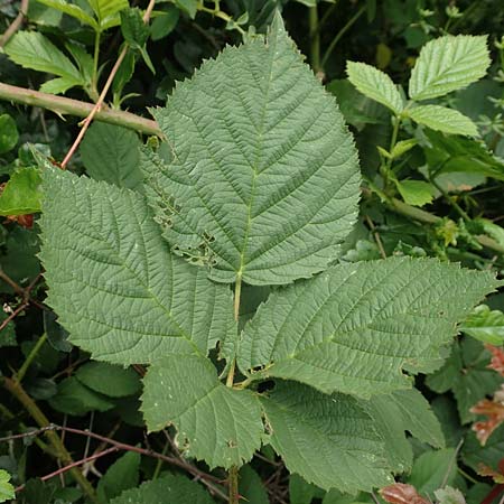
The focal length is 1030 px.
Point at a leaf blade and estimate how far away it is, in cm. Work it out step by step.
Position in the image: (123, 276)
Opposite edges: (43, 173), (204, 354)
Span in pixels = √((204 - 43)² + (354 - 173)²) = 242 px
Actual span ≈ 7.6 cm
Distance = focal length · actual span / span in pixels = 1030 · 7.6 / 242 = 32.3 cm
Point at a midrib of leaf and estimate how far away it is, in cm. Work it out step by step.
Position in the image: (254, 167)
Opposite edges: (239, 279), (274, 39)
Span in pixels = √((274 - 239)² + (279 - 39)²) = 243 px
Actual span ≈ 8.0 cm
Distance = focal length · actual span / span in pixels = 1030 · 8.0 / 243 = 33.9 cm
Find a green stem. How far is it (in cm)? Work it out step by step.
Position in the image: (315, 38)
Opposite edges: (313, 6), (316, 73)
Span in pixels = √((316 - 313)² + (73 - 6)²) = 67 px
Actual span ≈ 3.3 cm
Distance = focal length · actual span / span in pixels = 1030 · 3.3 / 67 = 50.7 cm
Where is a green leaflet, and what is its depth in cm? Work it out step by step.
Position in the image: (254, 167)
Opposite edges: (248, 42), (263, 283)
Span in pixels = √((263 - 248)² + (283 - 42)²) = 241 px
Actual span ≈ 8.0 cm
Distance = focal length · actual span / span in pixels = 1030 · 8.0 / 241 = 34.2 cm
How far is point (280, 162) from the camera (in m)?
0.340
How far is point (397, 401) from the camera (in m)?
0.390
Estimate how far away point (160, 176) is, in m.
0.335
